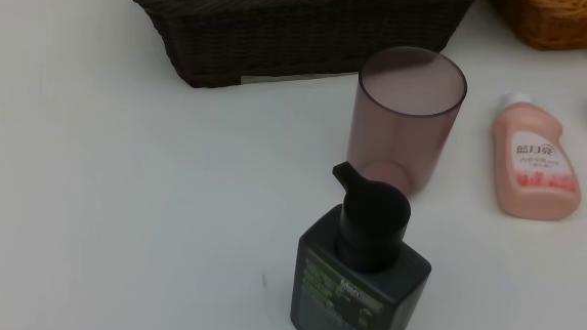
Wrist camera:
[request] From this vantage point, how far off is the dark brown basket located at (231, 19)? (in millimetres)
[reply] Roughly 494 millimetres
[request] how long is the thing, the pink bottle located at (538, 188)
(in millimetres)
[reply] Roughly 96 millimetres
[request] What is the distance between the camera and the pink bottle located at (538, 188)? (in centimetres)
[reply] Roughly 45.9 centimetres
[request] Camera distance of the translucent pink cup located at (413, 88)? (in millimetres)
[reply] Roughly 437 millimetres
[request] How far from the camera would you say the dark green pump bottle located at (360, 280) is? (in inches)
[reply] Roughly 12.5 inches
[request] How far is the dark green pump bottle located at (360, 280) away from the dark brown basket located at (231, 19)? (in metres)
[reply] Roughly 0.266 metres
